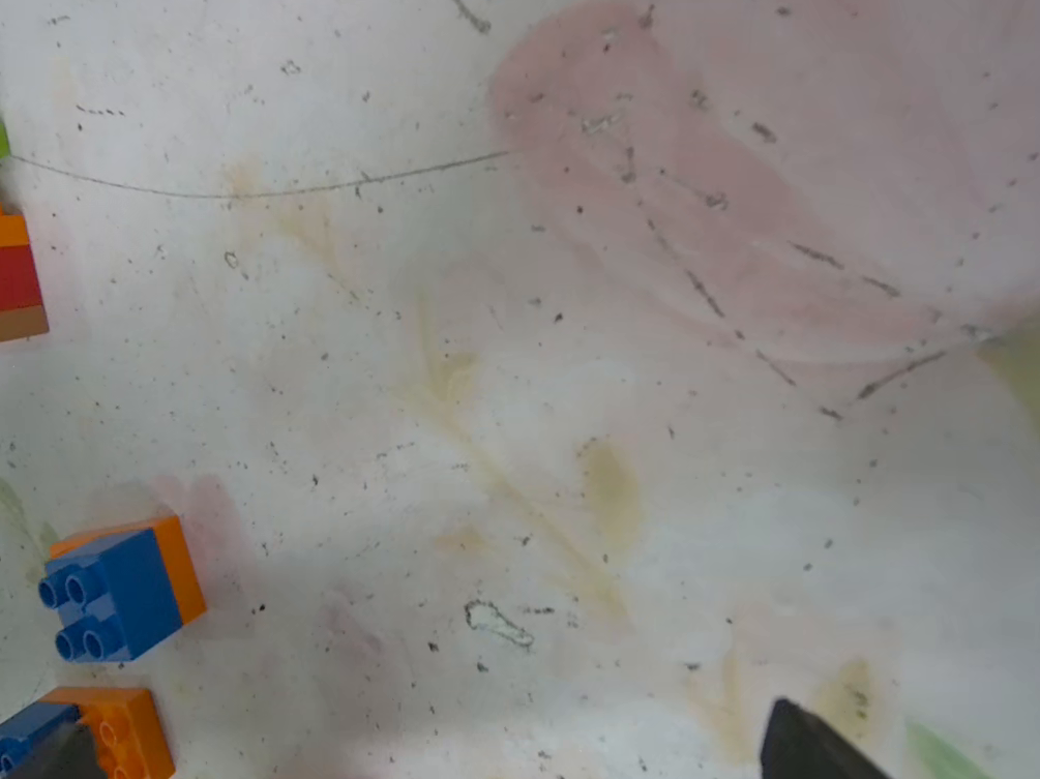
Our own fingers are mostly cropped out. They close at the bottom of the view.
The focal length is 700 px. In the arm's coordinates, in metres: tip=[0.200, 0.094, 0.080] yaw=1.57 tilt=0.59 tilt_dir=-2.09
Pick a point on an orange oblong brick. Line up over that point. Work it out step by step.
Orange oblong brick: pixel (118, 709)
Where the gripper would land: (595, 551)
Offset right in the picture ≈ -0.168 m
Offset up in the picture ≈ -0.095 m
Picture right, in the arm's axes = (cos(yaw), sin(yaw)) = (cos(1.57), sin(1.57)) = (0.001, 1.000)
Picture up, in the arm's axes = (-sin(yaw), cos(yaw)) = (-1.000, 0.001)
Move = offset right × picture right + offset up × picture up = -0.168 × (0.001, 1.000) + (-0.095) × (-1.000, 0.001) = (0.095, -0.168) m
New position = tip + move = (0.200, 0.094) + (0.095, -0.168) = (0.295, -0.074) m
Length of the move = √(0.095² + (-0.168)²) = 0.193 m
Already lined up (within 0.02 m)? 0.193 ≥ 0.02, so no
